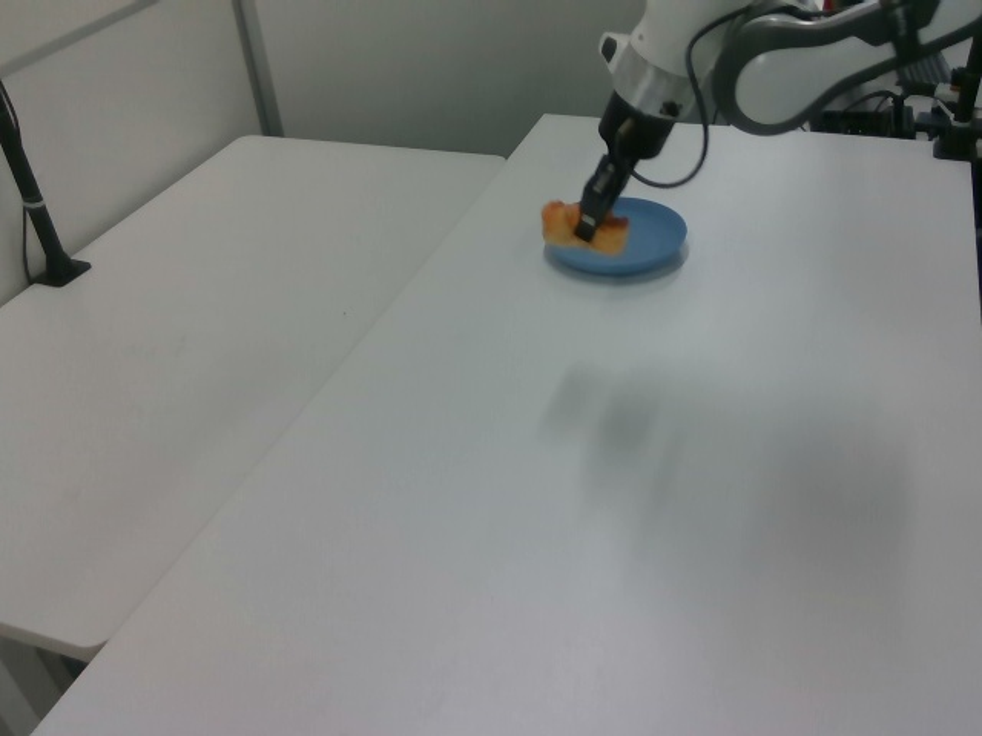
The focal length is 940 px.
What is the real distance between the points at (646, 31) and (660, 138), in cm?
11.4
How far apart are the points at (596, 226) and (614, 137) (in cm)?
12.4
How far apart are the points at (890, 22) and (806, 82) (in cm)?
7.9
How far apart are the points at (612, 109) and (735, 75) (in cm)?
17.8
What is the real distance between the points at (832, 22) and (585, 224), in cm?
35.7
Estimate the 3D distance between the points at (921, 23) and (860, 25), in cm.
4.9
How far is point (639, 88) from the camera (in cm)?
94.1
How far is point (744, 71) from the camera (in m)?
0.82
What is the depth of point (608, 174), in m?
1.01
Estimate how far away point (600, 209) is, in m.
1.03
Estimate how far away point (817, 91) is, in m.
0.82
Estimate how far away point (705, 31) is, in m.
0.89
